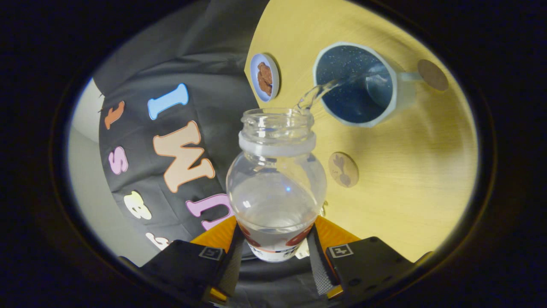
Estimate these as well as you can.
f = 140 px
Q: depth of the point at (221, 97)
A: 646 millimetres
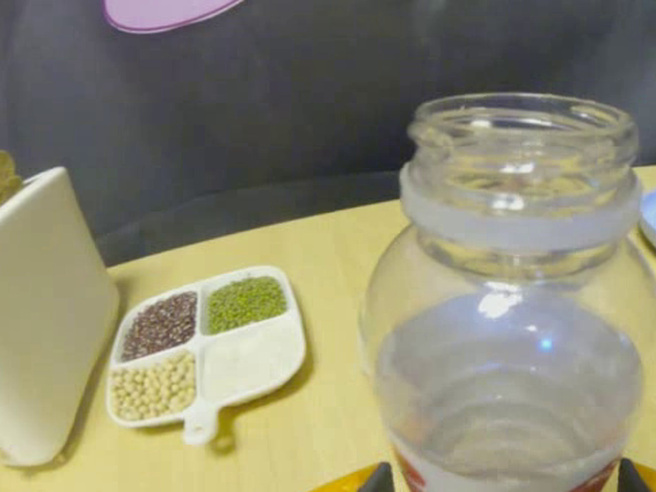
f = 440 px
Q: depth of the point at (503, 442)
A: 71 millimetres
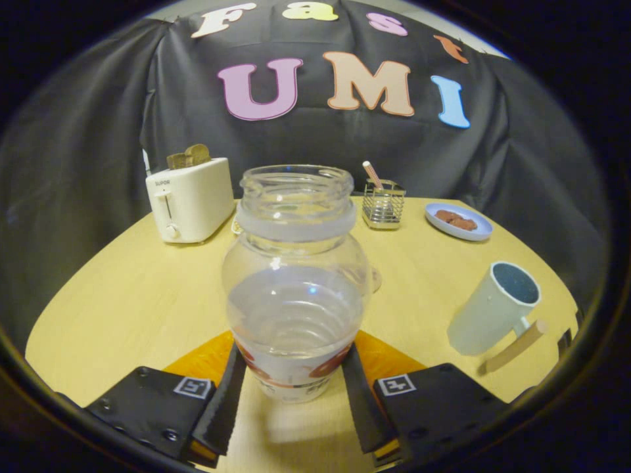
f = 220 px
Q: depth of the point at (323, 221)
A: 69 millimetres
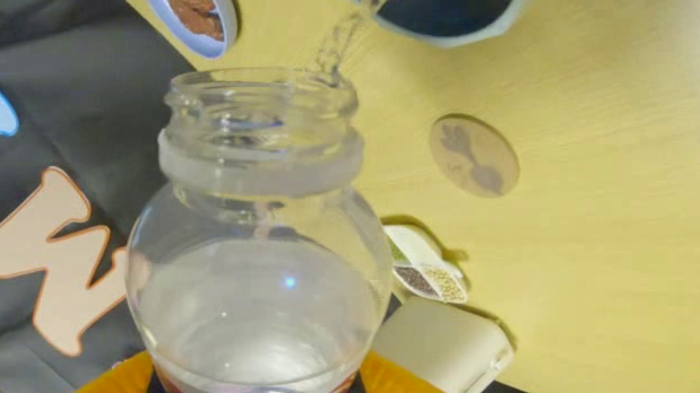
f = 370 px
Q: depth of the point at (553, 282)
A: 326 millimetres
